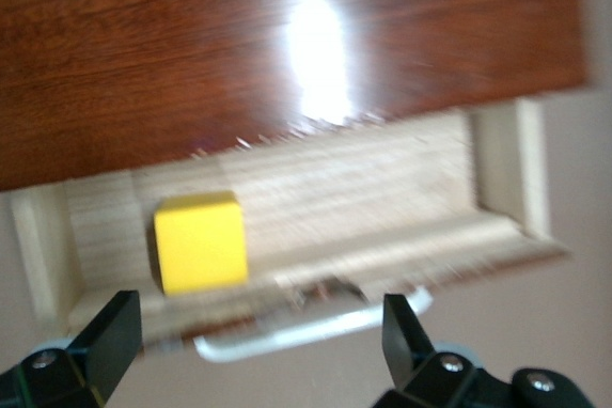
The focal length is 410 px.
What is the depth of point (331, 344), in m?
0.44
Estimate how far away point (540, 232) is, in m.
0.28
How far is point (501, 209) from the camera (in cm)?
30.6
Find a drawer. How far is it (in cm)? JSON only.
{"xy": [376, 185], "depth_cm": 30.8}
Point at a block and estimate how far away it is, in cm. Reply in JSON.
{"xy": [200, 242], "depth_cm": 24.6}
